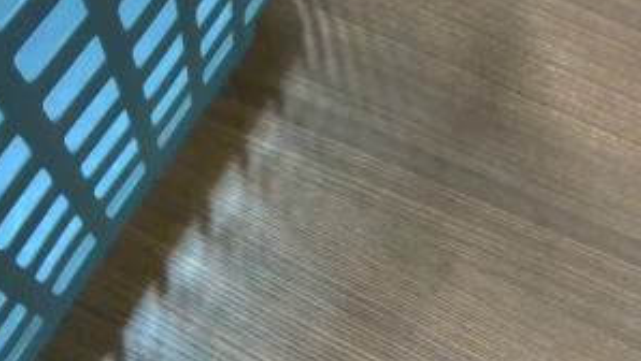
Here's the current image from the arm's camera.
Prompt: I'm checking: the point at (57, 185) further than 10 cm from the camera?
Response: Yep.

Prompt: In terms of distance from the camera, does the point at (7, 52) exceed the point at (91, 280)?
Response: Nope.

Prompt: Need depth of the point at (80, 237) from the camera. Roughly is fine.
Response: 28 cm.

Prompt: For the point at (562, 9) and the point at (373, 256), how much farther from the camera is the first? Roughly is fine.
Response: 6 cm.

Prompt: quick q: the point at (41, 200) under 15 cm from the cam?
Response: Nope.

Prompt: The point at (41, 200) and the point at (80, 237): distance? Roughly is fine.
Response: 5 cm.

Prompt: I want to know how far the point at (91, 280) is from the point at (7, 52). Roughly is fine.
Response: 18 cm.

